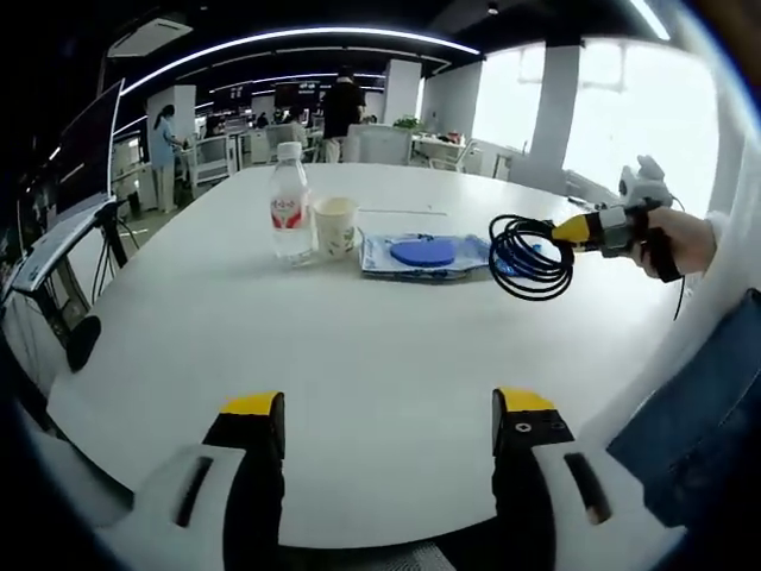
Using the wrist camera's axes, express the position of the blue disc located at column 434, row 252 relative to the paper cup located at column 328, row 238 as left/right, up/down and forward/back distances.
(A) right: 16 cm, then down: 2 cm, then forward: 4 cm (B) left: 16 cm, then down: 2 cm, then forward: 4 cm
(A) right: 16 cm, then down: 2 cm, then forward: 4 cm
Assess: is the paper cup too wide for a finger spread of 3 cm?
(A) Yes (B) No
(A) Yes
